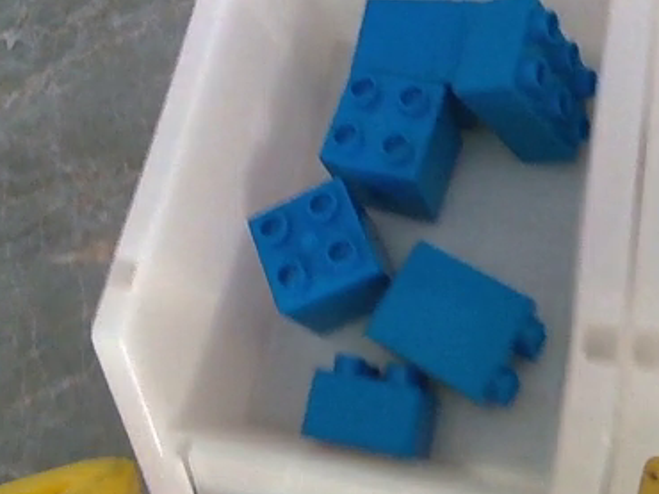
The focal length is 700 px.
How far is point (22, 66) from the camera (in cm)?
30.7
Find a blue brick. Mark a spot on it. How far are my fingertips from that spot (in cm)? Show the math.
Where the fingertips would meet: at (389, 491), depth ~ 9.3 cm
Blue brick: at (444, 316), depth ~ 19.3 cm
Forward = object depth - fingertip depth = 19.3 - 9.3 = 10.0 cm
Right of the fingertips ~ 1.6 cm
Down from the fingertips ~ -1.1 cm
Total distance = sqrt(forward**2 + right**2 + down**2) = sqrt(10.0**2 + 1.6**2 + (-1.1)**2) = 10.2 cm
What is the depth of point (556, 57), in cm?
20.5
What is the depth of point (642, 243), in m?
0.14
